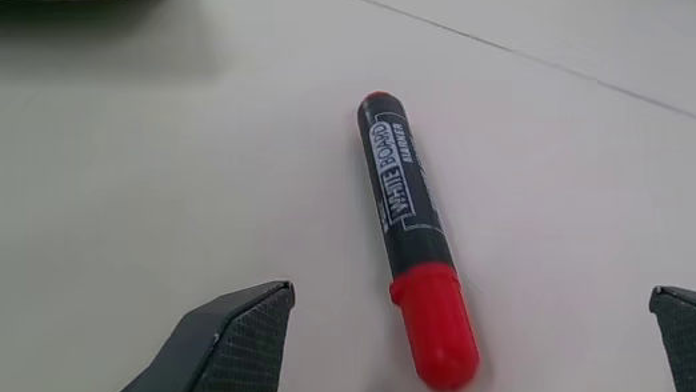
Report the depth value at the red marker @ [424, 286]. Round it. Around 0.13 meters.
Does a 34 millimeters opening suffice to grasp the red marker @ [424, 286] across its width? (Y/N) Y
